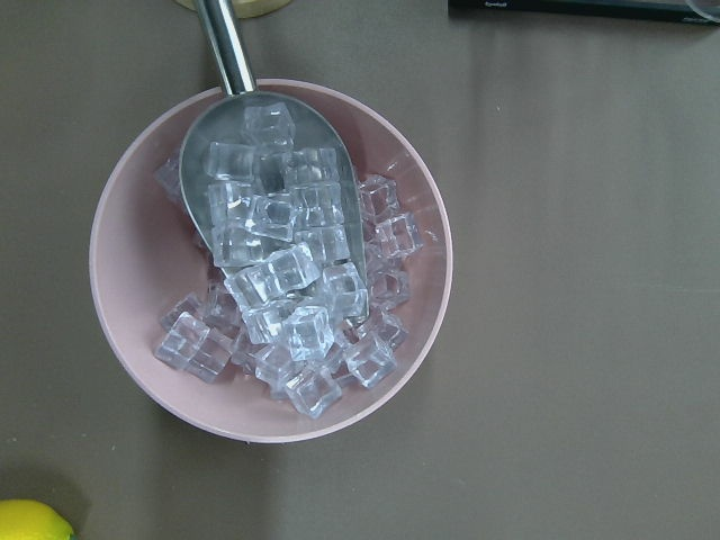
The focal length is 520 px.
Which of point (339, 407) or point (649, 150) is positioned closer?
point (339, 407)

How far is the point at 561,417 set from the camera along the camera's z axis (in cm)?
38.3

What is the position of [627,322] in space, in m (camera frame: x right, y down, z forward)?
(0.196, 0.040, 0.383)

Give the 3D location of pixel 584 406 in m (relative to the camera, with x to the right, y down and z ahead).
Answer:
(0.164, 0.102, 0.383)

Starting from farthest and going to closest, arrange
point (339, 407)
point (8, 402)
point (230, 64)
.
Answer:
point (8, 402), point (339, 407), point (230, 64)

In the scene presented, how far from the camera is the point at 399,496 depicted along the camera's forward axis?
381mm

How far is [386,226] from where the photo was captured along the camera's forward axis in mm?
332

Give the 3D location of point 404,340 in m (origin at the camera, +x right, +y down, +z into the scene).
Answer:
(0.026, 0.044, 0.317)

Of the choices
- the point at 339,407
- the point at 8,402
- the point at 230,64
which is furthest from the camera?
the point at 8,402

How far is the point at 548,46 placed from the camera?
385 mm

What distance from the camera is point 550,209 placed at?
384 millimetres

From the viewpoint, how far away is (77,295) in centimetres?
38.2

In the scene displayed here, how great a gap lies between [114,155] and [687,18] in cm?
43.4

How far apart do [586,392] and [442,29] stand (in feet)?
0.945

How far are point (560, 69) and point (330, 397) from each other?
0.290 metres

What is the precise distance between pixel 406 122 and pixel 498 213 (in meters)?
0.096

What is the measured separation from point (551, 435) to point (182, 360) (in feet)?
0.872

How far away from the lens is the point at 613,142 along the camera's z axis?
1.262 feet

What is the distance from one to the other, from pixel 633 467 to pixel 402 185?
0.271m

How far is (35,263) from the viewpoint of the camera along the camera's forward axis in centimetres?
38.2

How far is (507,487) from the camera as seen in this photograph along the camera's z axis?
382mm

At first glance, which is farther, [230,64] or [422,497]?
[422,497]

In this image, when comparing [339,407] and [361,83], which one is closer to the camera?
[339,407]
